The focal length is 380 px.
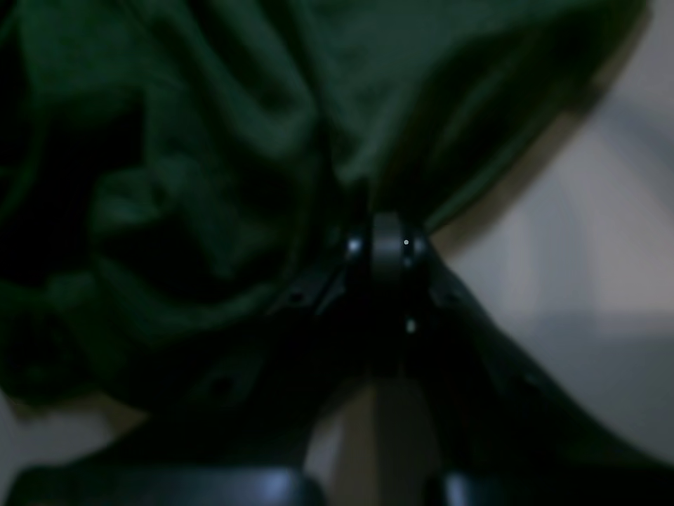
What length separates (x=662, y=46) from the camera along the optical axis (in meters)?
0.109

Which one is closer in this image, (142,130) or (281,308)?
(281,308)

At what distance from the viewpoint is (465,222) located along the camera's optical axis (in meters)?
0.115

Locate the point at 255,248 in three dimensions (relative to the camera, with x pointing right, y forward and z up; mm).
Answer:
(-23, 114, 1)

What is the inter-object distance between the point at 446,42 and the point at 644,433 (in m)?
0.121

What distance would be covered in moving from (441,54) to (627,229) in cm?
7.5

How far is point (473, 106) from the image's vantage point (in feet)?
0.340

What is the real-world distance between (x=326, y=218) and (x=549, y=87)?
7.6 centimetres

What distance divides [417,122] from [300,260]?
51 mm

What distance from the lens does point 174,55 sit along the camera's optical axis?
0.122m

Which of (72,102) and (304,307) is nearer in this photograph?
(304,307)

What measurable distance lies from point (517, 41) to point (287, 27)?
0.216ft

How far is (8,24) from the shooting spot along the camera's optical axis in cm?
13.9

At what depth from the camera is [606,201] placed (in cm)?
10.8

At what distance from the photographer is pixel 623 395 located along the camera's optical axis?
97mm

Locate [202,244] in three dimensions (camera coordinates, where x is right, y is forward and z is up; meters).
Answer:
(-0.038, 0.114, 0.002)

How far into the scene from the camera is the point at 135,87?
12.2 cm

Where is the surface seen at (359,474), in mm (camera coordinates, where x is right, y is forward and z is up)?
(7, 114, -67)

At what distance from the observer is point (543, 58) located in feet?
0.333

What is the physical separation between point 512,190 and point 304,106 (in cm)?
6.8
